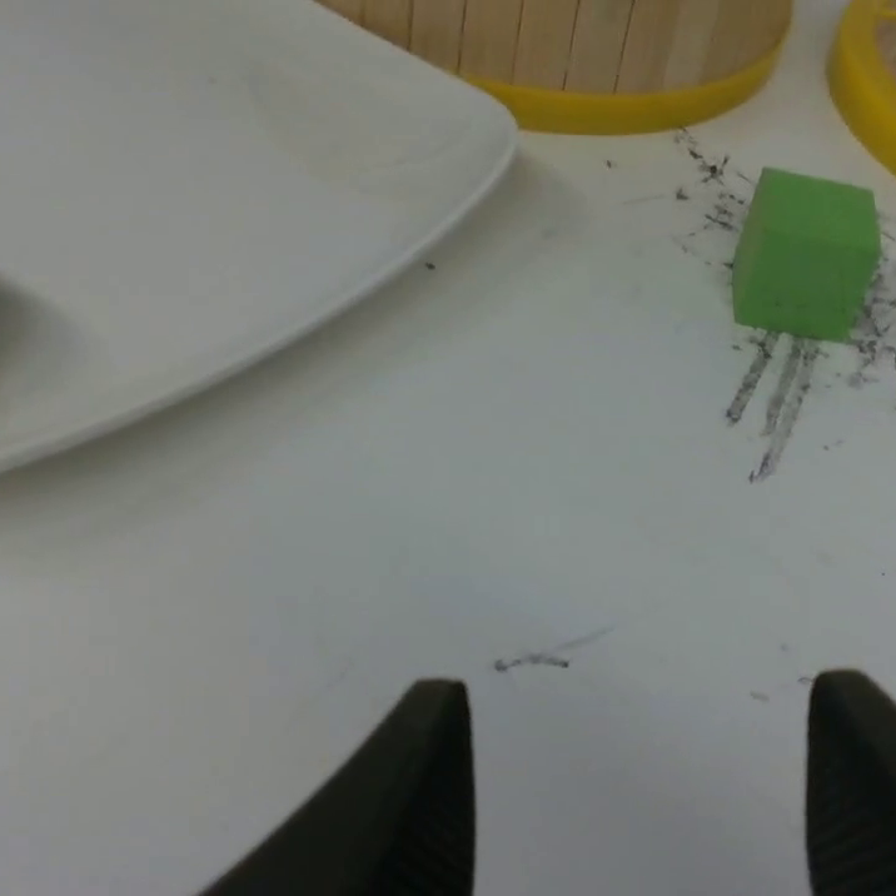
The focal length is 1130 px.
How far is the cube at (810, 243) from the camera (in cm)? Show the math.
Actual span ~ 4.7 cm
Opposite edges: (791, 333), (824, 179)
Span in pixels = sqrt((824 - 791)**2 + (333 - 179)**2) = 157 px
Depth = focal length * actual span / span in pixels = 1130 * 4.7 / 157 = 33.8 cm
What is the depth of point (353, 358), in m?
0.305
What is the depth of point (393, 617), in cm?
25.0
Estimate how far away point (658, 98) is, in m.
0.408
